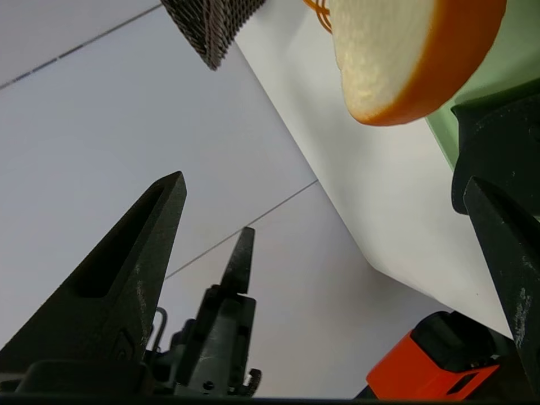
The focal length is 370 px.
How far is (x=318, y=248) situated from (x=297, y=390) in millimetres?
280

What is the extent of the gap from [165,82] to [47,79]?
0.184 metres

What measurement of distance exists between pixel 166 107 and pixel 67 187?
213 mm

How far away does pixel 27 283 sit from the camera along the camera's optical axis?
2.055ft

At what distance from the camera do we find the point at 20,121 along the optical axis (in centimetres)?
61.6

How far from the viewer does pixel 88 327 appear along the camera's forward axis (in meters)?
0.073

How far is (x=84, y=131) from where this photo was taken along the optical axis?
63.3 centimetres

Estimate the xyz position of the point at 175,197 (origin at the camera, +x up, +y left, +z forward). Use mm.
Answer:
(1, 30, 119)

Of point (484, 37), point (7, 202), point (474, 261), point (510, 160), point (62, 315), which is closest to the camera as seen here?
point (62, 315)

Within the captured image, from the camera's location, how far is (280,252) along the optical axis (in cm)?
69.6

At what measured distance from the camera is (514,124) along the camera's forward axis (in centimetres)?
16.9

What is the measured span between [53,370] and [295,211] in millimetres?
641

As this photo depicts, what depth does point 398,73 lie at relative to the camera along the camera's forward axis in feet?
0.407

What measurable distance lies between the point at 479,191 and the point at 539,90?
0.099 m

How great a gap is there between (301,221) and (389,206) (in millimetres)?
272

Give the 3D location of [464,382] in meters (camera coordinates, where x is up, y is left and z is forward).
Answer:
(-0.206, -0.223, 0.402)

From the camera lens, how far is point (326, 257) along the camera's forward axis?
27.83 inches

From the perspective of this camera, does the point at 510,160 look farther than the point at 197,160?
No

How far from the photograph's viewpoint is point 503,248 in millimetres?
97

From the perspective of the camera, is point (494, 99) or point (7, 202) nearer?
point (494, 99)

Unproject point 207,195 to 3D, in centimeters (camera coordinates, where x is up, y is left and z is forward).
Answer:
(1.3, 11.2, 67.3)

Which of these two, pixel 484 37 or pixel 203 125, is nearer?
pixel 484 37

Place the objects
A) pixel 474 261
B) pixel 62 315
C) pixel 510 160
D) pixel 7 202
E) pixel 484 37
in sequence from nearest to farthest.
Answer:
1. pixel 62 315
2. pixel 484 37
3. pixel 510 160
4. pixel 474 261
5. pixel 7 202
